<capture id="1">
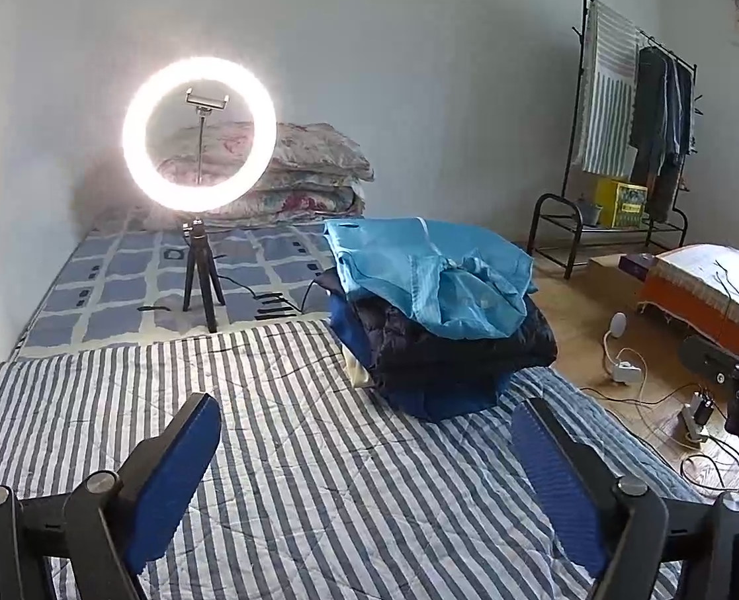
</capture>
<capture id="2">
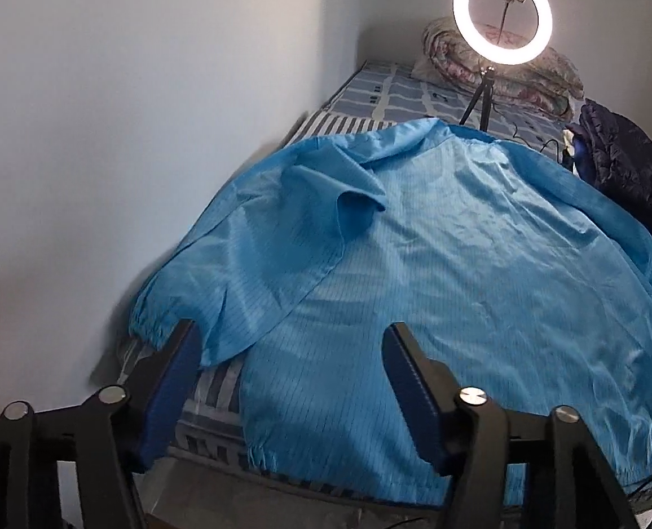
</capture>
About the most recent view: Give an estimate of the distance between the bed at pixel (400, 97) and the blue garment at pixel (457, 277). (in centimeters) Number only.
78.6
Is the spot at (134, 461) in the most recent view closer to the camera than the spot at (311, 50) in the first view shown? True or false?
True.
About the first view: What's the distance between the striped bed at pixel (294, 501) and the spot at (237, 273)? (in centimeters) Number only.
67.4
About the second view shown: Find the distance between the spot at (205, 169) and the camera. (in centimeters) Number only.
43.6
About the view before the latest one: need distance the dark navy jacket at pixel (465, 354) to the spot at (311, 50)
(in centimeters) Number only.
148.4
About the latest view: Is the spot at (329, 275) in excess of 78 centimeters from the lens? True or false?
False.
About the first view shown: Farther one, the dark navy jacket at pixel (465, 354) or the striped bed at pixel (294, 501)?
dark navy jacket
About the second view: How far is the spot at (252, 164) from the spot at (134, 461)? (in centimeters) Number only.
57.2
